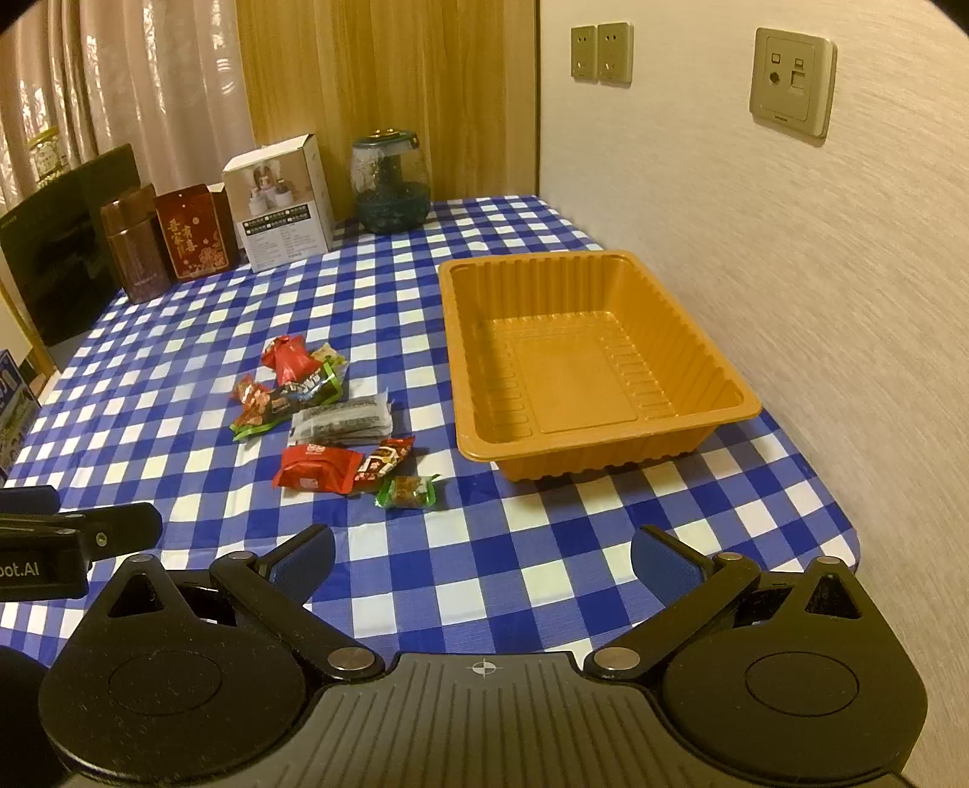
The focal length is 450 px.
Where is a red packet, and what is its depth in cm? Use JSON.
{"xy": [321, 469], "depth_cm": 32.0}
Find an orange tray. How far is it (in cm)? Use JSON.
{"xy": [580, 365], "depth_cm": 42.3}
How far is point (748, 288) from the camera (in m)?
0.360
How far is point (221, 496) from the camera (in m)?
0.330
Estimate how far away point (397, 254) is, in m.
0.630
